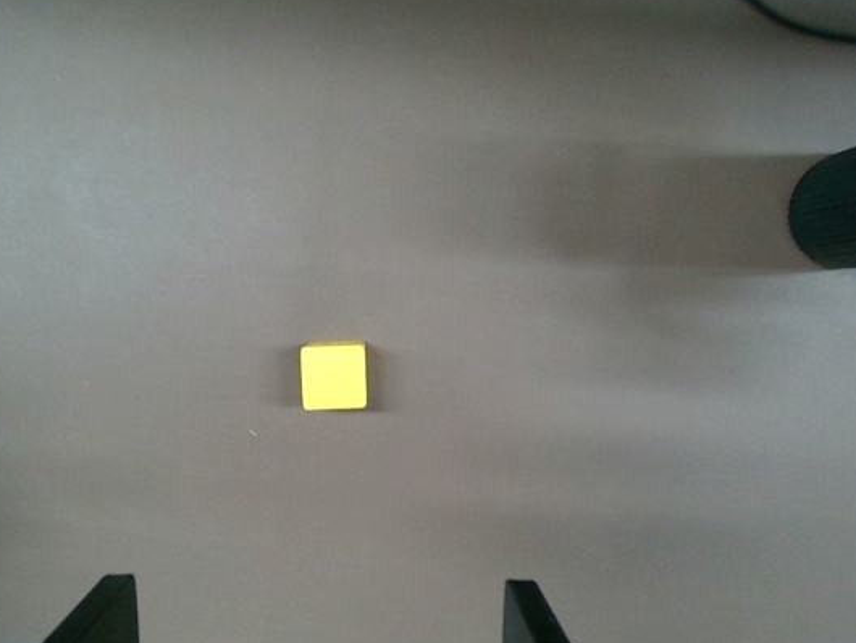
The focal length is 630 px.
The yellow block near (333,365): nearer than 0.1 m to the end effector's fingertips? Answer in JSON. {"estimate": false}
